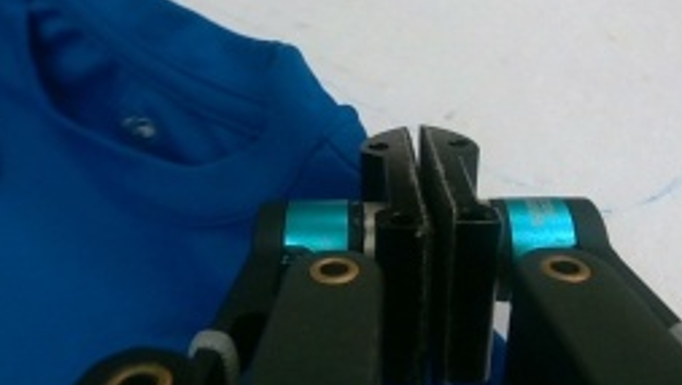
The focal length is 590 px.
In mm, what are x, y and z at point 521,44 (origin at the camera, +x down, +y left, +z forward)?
(-57, -70, 224)

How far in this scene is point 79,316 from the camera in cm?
17.3

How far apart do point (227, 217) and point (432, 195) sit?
0.089 m

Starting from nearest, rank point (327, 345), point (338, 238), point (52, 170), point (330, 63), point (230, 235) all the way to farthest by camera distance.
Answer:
point (327, 345), point (338, 238), point (230, 235), point (52, 170), point (330, 63)

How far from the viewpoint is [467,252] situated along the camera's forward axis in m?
0.082

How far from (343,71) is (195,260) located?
0.094 m

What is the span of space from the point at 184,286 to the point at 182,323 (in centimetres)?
1.2

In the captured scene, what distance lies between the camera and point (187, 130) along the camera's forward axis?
0.563 ft

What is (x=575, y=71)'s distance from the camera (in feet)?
0.701

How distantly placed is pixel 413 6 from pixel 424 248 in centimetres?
18.2

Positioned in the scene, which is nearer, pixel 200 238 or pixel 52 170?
pixel 200 238

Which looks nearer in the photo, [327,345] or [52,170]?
[327,345]

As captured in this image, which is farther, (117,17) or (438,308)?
(117,17)

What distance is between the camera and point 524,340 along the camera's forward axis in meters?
0.072

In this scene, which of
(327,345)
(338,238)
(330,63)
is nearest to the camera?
(327,345)

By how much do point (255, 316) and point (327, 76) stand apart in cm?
16.0

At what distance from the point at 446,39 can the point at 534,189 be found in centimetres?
7.7

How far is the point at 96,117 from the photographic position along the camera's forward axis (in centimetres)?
18.9

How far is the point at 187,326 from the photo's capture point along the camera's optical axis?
0.165 metres

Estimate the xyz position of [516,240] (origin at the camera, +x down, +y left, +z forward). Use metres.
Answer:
(0.007, -0.026, 0.086)

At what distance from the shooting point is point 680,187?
18.1 cm

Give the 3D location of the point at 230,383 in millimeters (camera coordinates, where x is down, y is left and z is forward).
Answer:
(21, 12, 65)

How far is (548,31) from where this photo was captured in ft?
0.746
